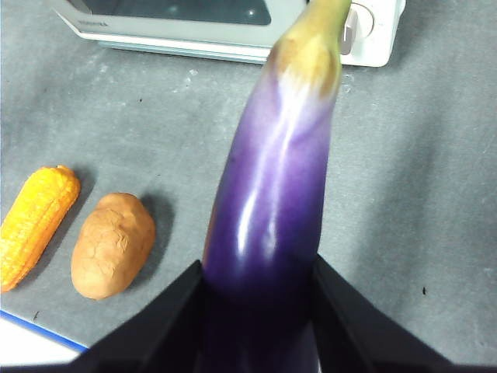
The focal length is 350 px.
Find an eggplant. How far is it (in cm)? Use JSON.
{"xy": [265, 227], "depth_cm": 9.4}
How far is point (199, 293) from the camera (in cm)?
9.9
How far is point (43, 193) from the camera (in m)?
0.345
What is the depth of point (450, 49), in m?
0.337
